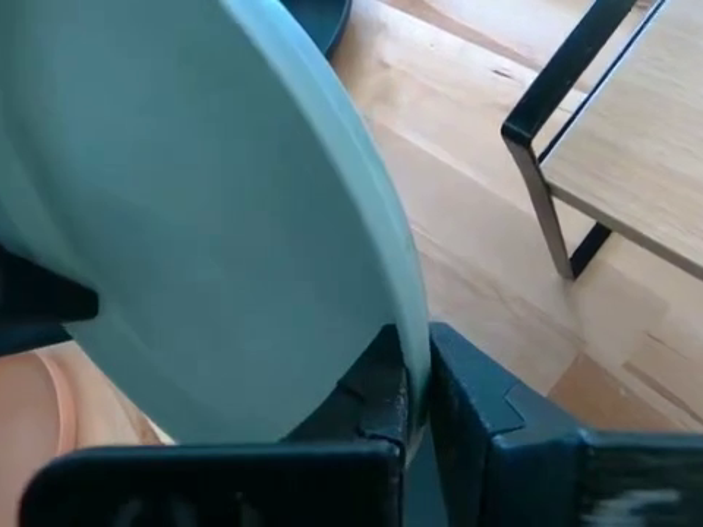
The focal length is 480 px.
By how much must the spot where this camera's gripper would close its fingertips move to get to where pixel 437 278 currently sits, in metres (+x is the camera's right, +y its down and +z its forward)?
(0.044, -0.008, 0.218)

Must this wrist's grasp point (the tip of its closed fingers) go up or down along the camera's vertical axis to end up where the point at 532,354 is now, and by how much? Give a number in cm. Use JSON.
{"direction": "down", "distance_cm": 3.8}

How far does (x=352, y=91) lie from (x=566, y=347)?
258 millimetres

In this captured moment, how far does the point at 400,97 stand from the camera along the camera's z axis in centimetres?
37.3

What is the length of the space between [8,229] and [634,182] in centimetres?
22.4

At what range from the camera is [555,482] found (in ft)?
0.143

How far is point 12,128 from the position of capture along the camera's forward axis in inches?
6.34

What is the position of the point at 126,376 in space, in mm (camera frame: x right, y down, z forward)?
(-92, 46, 197)

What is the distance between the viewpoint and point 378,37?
0.396 m

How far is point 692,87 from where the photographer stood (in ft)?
0.495

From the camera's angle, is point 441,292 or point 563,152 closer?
point 563,152

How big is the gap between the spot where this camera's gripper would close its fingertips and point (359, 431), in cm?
5.0

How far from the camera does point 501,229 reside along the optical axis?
316 mm

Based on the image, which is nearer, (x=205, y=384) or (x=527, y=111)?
(x=527, y=111)

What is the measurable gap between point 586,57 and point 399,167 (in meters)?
0.227

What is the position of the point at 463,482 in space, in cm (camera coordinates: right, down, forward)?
(1.7, 3.3, 7.1)

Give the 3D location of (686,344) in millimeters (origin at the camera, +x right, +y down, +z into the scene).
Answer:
(188, 46, 256)

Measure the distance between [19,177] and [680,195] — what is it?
0.224m

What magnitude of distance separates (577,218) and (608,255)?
0.030 metres

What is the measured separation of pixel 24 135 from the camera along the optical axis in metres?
0.162

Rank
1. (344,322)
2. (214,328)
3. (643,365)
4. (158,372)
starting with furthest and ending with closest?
1. (643,365)
2. (158,372)
3. (214,328)
4. (344,322)

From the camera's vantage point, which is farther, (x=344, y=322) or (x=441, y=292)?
(x=441, y=292)

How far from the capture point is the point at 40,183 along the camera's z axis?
0.173 m

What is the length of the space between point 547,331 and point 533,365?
22 millimetres

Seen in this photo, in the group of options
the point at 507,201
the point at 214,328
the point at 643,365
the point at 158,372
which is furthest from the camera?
the point at 507,201

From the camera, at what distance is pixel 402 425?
6.3cm

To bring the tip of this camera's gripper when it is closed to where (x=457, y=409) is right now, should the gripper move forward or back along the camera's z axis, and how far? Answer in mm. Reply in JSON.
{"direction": "back", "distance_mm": 36}
